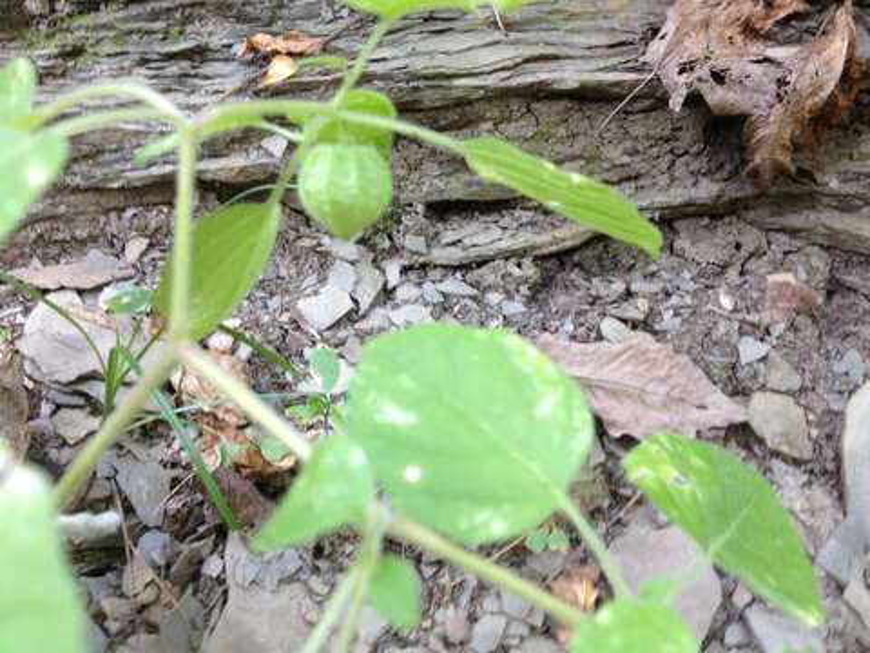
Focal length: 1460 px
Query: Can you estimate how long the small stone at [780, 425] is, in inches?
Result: 1.1
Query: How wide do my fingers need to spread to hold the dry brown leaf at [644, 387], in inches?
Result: 1.2
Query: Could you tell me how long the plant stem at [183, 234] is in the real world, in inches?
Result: 1.8
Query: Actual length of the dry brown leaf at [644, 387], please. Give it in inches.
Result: 2.7
